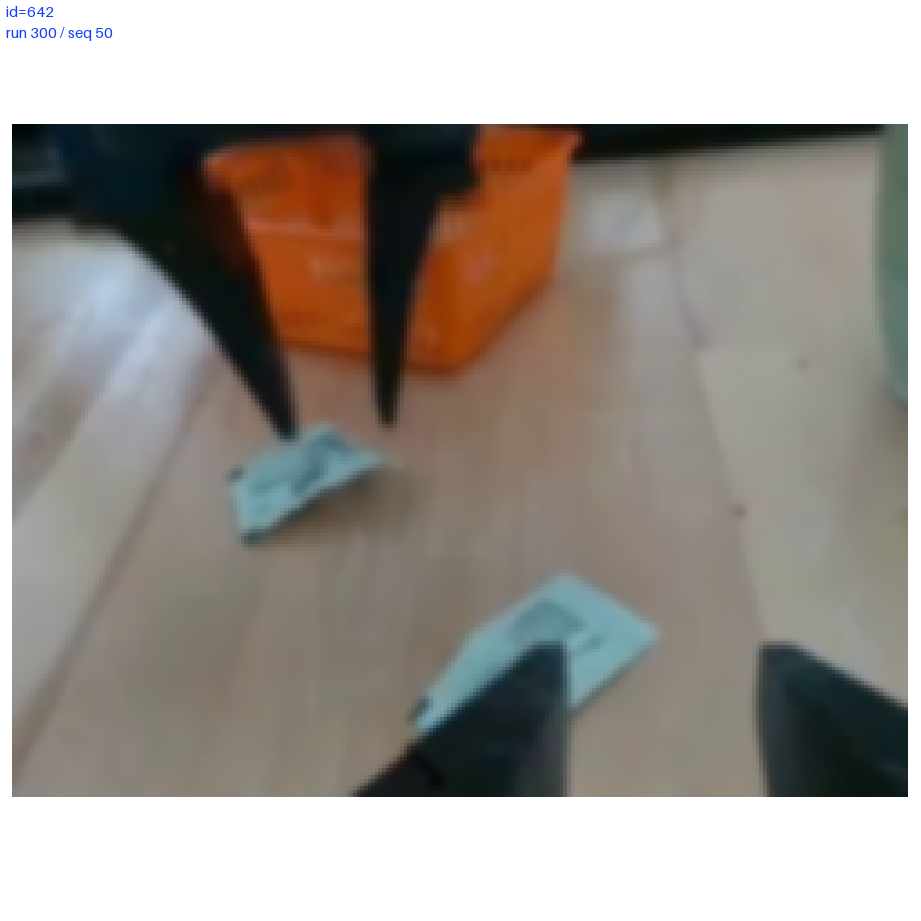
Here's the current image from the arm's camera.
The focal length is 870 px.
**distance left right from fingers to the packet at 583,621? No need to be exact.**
left: 8 millimetres

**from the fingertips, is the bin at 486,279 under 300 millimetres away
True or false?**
true

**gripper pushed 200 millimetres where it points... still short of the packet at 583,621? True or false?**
false

